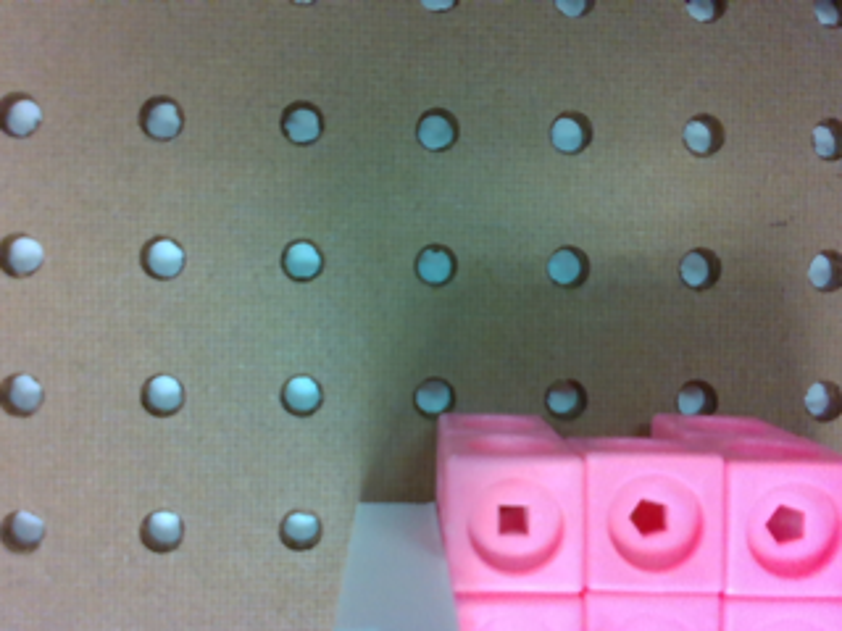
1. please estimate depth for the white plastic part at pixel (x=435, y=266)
15.5 cm.
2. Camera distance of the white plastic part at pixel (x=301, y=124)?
15.3 cm.
